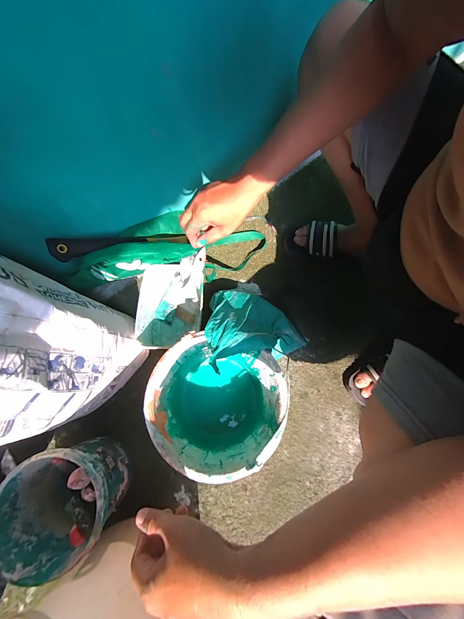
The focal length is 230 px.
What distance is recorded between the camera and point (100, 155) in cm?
41.9

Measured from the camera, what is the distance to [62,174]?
0.389 meters

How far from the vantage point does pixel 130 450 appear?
0.515m

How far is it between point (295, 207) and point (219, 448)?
69.2 centimetres

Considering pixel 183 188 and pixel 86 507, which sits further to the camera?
pixel 183 188

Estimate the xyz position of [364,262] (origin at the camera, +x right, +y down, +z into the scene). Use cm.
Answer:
(34.9, -12.3, 60.9)

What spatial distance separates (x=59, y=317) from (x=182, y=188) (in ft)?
1.284

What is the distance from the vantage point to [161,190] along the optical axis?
527 mm

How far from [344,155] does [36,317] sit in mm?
588

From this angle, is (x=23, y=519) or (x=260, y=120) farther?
(x=260, y=120)

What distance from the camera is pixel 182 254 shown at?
51.2 cm

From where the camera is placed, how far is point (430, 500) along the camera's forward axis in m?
0.176

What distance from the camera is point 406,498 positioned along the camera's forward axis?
0.597 ft

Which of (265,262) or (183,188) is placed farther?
(265,262)

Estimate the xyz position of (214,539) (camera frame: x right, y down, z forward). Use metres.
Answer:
(-0.015, 0.207, 0.209)

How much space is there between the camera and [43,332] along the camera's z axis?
0.321 metres

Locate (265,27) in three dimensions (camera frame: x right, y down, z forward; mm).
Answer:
(64, -538, 443)

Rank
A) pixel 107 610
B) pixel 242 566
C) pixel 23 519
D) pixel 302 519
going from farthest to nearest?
pixel 23 519 → pixel 107 610 → pixel 302 519 → pixel 242 566

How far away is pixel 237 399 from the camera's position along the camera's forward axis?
520 millimetres

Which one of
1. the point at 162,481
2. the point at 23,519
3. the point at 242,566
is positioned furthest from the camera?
the point at 162,481

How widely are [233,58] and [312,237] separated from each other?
1.363 feet

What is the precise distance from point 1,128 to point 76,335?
298mm

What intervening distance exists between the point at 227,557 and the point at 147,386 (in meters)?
0.269
